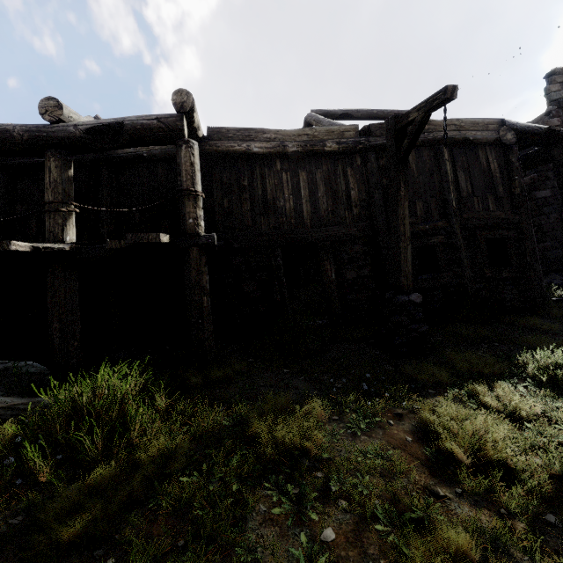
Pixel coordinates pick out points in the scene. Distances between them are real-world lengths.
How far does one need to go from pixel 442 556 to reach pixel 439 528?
0.18 meters

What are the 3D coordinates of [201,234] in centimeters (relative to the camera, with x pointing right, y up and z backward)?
(-148, 86, -516)

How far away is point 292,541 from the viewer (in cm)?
218

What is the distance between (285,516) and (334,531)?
0.41m

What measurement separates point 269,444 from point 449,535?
170 cm

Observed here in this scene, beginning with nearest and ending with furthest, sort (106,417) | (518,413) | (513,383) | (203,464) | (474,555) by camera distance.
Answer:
(474,555), (203,464), (106,417), (518,413), (513,383)

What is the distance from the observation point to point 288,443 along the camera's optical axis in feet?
10.2

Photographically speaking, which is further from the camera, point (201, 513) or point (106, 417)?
point (106, 417)

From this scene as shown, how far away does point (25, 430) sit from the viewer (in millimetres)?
3227

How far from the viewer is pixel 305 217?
25.8ft

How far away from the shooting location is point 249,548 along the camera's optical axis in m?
2.08

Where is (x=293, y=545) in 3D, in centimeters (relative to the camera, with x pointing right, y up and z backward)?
(9, -202, -215)

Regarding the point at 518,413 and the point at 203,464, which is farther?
the point at 518,413

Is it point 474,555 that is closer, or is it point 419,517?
point 474,555

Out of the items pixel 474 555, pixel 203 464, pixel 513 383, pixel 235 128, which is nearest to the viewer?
pixel 474 555

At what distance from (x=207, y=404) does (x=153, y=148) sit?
650cm

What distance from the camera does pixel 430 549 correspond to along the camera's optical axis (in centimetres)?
199

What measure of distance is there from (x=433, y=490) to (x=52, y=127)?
753 centimetres

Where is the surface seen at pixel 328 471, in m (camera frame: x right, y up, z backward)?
(0.48, -1.93, -2.85)

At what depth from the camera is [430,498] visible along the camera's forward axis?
257 cm

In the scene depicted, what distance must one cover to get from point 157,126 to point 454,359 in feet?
23.1

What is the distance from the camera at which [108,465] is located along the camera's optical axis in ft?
8.80

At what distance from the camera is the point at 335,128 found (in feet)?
26.5
